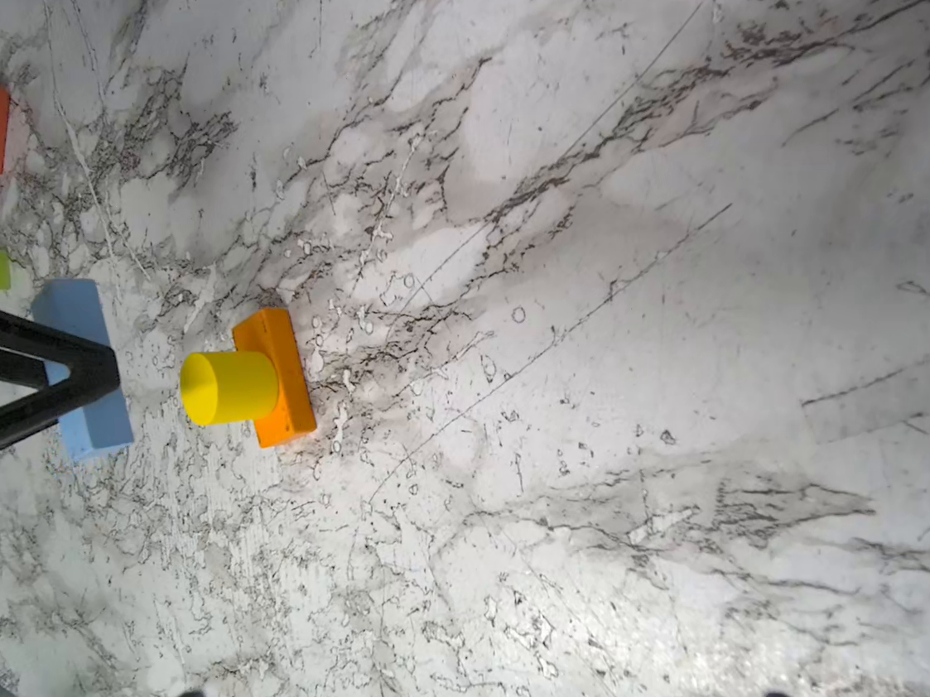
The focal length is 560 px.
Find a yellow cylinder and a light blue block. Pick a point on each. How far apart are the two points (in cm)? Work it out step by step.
Yellow cylinder: pixel (224, 382), depth ~ 23.5 cm
Light blue block: pixel (98, 431), depth ~ 20.3 cm
Difference across the image ~ 3.6 cm
Depth difference = 23.5 - 20.3 = 3.2 cm
Straight-line distance = sqrt(difference across the image**2 + depth difference**2) = sqrt(3.6**2 + 3.2**2) = 4.8 cm
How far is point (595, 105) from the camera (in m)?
0.179
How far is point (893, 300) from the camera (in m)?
0.141
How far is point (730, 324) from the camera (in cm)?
16.3
